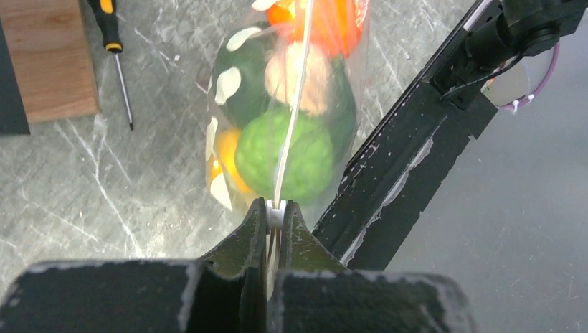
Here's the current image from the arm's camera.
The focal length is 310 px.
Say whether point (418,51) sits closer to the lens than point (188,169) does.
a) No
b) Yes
a
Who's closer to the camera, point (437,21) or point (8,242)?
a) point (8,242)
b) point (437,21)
a
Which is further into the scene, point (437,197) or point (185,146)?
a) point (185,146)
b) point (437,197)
b
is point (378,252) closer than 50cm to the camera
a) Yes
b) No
a
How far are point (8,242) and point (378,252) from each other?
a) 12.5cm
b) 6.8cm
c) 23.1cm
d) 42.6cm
d
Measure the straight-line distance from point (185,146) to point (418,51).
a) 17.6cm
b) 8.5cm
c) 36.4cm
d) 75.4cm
c
